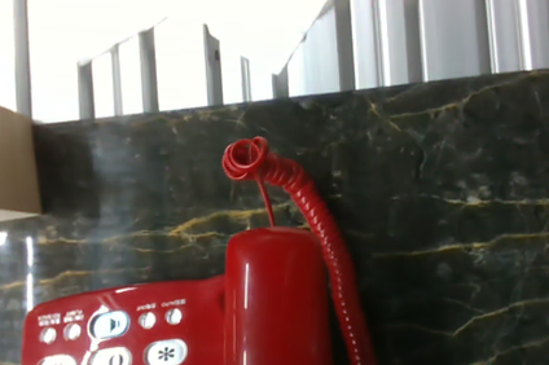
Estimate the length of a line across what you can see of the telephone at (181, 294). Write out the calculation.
True span ≈ 18.4 cm
Opposite edges: (23, 328), (350, 259)
Span in pixels = √((350 − 23)² + (328 − 259)²) = 334 px
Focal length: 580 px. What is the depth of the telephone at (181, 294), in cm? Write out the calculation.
Depth = focal length × true span / span in pixels = 580 × 18.4 / 334 = 32.0 cm
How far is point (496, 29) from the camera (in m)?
0.33
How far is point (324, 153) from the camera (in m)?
0.34
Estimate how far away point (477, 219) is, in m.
0.33
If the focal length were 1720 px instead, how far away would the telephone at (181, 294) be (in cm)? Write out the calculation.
Depth = focal length × true span / span in pixels = 1720 × 18.4 / 334 = 94.8 cm
